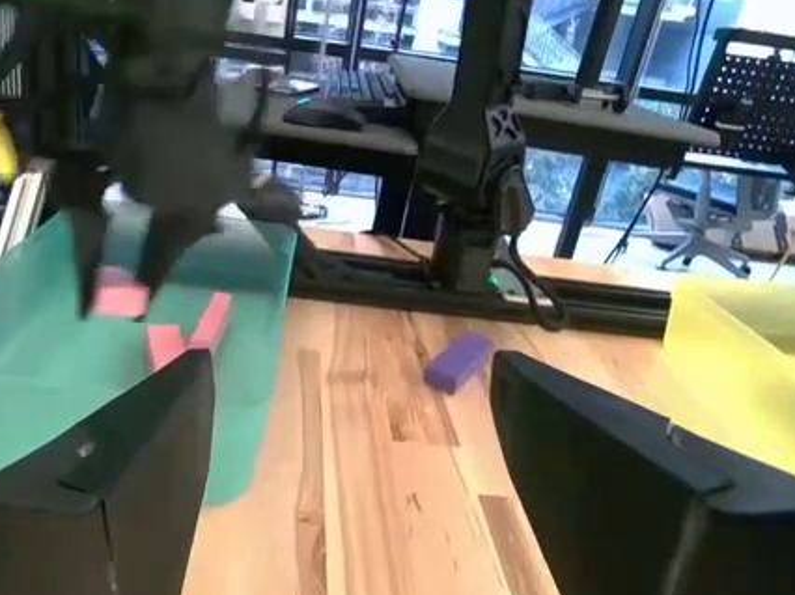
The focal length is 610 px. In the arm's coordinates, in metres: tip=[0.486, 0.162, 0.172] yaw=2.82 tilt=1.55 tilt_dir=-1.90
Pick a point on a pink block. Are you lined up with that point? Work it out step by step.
Pink block: pixel (209, 329)
Going straight down, the gripper lands: below the image
Error right in the image: about -0.066 m
Error up in the image: about 0.291 m
Image right, in the arm's axes = (cos(yaw), sin(yaw)) = (cos(2.82), sin(2.82)) = (-0.949, 0.316)
Image up, in the arm's axes = (-sin(yaw), cos(yaw)) = (-0.316, -0.949)
Move = error right * image right + error up * image up = -0.066 * (-0.949, 0.316) + 0.291 * (-0.316, -0.949) = (-0.029, -0.297) m
Target = tip + move = (0.486, 0.162) + (-0.029, -0.297) = (0.457, -0.135) m
Distance to move = sqrt((-0.029)^2 + (-0.297)^2) = 0.298 m
Lined up (within 0.02 m)? 0.298 >= 0.02, so no
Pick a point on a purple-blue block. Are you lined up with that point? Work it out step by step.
Purple-blue block: pixel (458, 362)
Going straight down, the gripper lands: below the image
Error right in the image: about 0.119 m
Error up in the image: about 0.302 m
Image right, in the arm's axes = (cos(yaw), sin(yaw)) = (cos(2.82), sin(2.82)) = (-0.949, 0.316)
Image up, in the arm's axes = (-sin(yaw), cos(yaw)) = (-0.316, -0.949)
Move = error right * image right + error up * image up = 0.119 * (-0.949, 0.316) + 0.302 * (-0.316, -0.949) = (-0.208, -0.249) m
Target = tip + move = (0.486, 0.162) + (-0.208, -0.249) = (0.278, -0.087) m
Distance to move = sqrt((-0.208)^2 + (-0.249)^2) = 0.324 m
Lined up (within 0.02 m)? 0.324 >= 0.02, so no
